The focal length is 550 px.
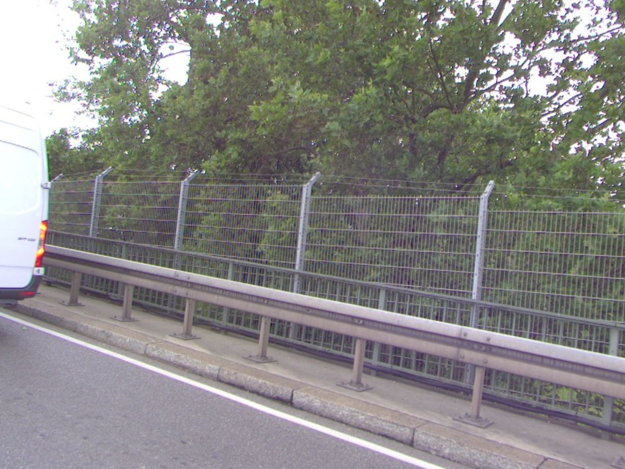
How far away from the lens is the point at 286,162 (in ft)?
62.8

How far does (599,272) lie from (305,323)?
3364 mm

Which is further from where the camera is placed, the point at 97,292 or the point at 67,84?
the point at 67,84

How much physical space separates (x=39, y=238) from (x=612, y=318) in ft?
21.4

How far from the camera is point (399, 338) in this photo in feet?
17.0

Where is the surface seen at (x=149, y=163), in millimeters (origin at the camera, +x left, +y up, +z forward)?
(3927, 1673, 14285)

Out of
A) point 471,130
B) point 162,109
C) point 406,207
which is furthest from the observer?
point 162,109

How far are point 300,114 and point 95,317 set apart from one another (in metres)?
3.94

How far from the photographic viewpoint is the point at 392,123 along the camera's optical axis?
7798 millimetres

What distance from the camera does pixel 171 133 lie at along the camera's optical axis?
1299 cm

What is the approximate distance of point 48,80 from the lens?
21058mm

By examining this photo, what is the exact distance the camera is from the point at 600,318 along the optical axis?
18.3 ft

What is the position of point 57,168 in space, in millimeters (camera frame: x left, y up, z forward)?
(2980, 743, 7085)

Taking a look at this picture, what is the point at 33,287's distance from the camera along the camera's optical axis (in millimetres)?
6899

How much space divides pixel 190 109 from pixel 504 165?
7.78 m

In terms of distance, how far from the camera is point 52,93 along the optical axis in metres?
21.8

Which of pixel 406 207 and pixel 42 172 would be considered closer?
pixel 42 172

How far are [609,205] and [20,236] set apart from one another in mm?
6899

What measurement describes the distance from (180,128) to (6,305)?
8158 millimetres

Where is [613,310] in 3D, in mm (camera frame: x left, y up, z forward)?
(-3175, -770, 5421)

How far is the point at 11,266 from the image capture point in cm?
664

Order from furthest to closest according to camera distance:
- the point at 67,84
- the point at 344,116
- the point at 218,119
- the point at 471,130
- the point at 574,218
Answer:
1. the point at 67,84
2. the point at 218,119
3. the point at 344,116
4. the point at 471,130
5. the point at 574,218
